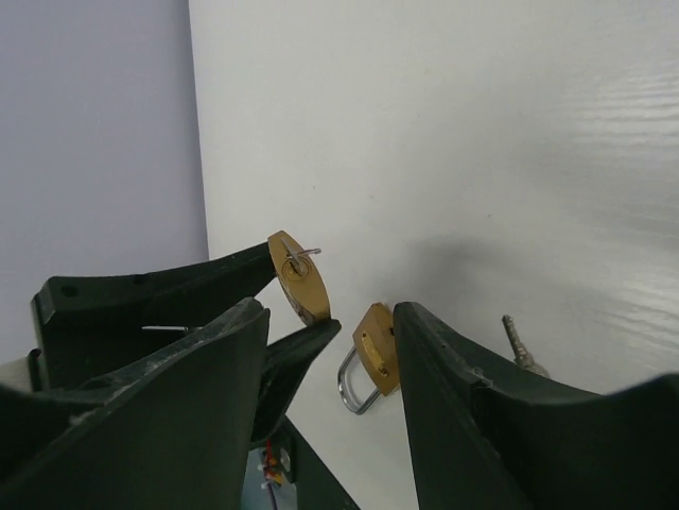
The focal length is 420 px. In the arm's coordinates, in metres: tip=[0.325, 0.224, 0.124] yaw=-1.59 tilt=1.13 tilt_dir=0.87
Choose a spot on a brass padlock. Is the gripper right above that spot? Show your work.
Brass padlock: pixel (373, 335)
Where the gripper would land: (533, 258)
Offset right in the image ~ -0.107 m
Offset up in the image ~ -0.083 m
Image right, in the arm's axes = (cos(yaw), sin(yaw)) = (cos(-1.59), sin(-1.59)) = (-0.019, -1.000)
Image up, in the arm's axes = (-sin(yaw), cos(yaw)) = (1.000, -0.019)
Move = offset right * image right + offset up * image up = -0.107 * (-0.019, -1.000) + (-0.083) * (1.000, -0.019) = (-0.081, 0.109) m
Goal = tip + move = (0.325, 0.224) + (-0.081, 0.109) = (0.244, 0.333) m
Distance to move = sqrt((-0.081)**2 + 0.109**2) = 0.136 m
Lined up (within 0.02 m)? 0.136 >= 0.02, so no
